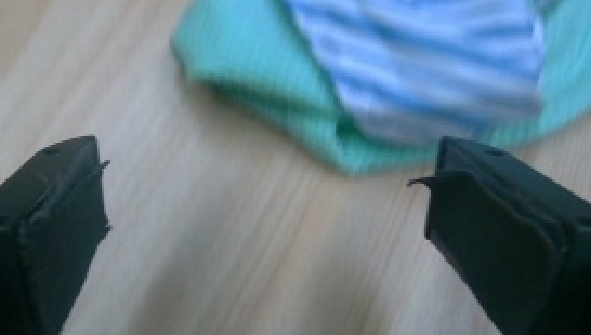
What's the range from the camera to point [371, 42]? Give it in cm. 13.8 centimeters
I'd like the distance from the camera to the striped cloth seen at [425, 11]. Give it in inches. 5.8 inches
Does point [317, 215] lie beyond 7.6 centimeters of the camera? Yep
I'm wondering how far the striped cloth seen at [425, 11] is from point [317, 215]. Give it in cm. 7.0 centimeters
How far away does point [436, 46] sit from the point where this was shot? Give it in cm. 13.8 centimeters
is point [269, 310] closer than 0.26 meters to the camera Yep
